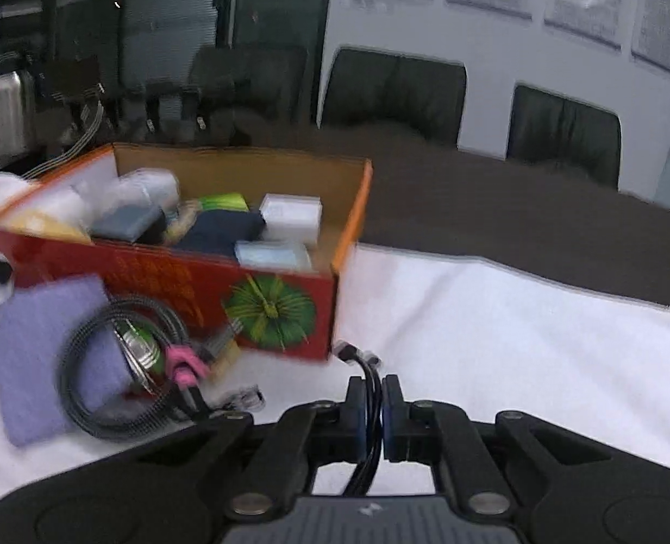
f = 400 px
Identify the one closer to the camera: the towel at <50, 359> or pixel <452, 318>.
the towel at <50, 359>
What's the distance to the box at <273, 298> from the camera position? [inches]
9.1 inches
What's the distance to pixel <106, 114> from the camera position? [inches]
23.7 inches
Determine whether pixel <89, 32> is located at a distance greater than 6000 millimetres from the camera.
no
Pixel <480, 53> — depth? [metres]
2.286 metres
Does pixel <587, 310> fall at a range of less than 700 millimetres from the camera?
yes
